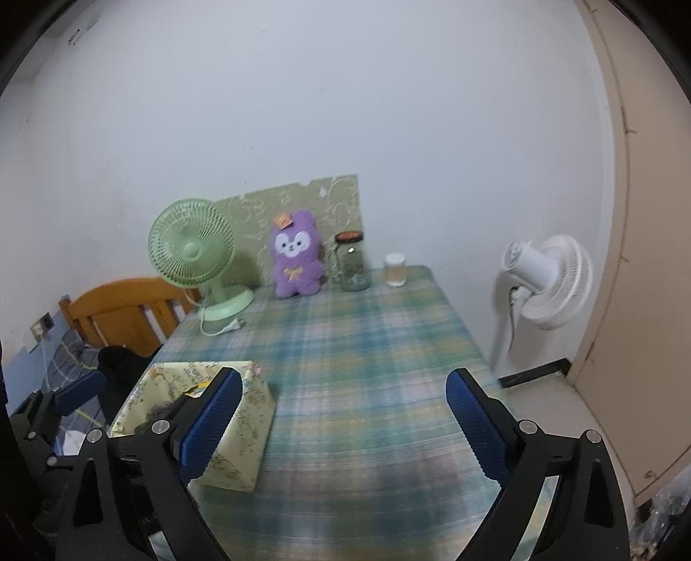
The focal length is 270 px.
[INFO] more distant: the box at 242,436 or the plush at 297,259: The plush
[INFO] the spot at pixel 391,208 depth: 0.69 m
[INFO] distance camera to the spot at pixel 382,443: 0.30 m
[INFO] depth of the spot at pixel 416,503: 0.22 m
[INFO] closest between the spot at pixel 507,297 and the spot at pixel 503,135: The spot at pixel 503,135
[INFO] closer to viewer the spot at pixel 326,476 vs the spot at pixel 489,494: The spot at pixel 489,494
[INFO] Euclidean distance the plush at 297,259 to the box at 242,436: 0.47 m
